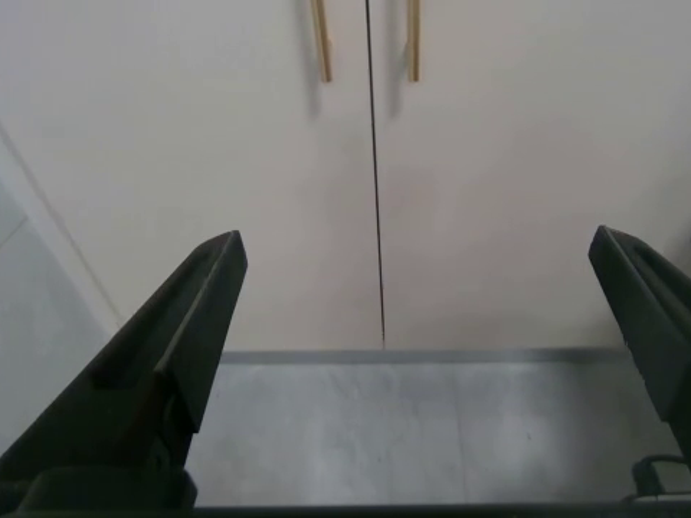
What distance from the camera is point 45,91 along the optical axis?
471mm

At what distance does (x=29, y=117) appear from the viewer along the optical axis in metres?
0.493

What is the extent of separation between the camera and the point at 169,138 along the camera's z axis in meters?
0.496

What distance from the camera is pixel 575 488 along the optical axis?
663 mm

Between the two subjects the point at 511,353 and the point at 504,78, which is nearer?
the point at 504,78

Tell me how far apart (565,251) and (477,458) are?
0.366 meters

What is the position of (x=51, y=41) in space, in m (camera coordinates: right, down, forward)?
(-0.259, -0.193, 0.435)

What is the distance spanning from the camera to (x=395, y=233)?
1.850ft

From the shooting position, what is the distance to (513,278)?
1.985 ft

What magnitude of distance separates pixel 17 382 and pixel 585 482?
782 mm

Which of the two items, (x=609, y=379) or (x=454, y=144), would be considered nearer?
(x=454, y=144)

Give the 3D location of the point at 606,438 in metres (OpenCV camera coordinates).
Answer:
(0.417, 0.286, 0.707)

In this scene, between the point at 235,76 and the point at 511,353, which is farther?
the point at 511,353

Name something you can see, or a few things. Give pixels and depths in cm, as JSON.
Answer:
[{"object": "cupboard doors", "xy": [503, 146], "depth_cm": 46.8}]

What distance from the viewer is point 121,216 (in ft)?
1.894

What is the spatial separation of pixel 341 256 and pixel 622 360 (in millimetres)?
572

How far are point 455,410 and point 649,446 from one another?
307mm

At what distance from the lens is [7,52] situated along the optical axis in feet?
1.466
